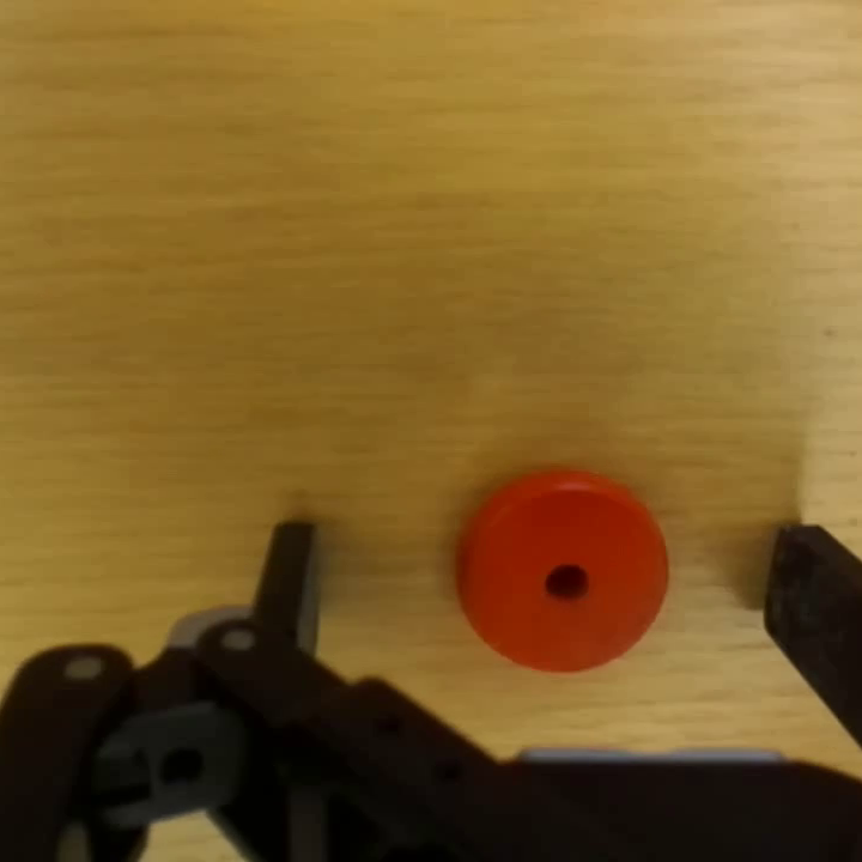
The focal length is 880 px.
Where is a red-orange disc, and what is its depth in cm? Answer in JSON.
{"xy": [562, 548], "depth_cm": 14.8}
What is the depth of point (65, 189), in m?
0.14
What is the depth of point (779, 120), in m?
0.14
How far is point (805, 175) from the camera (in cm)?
13.9
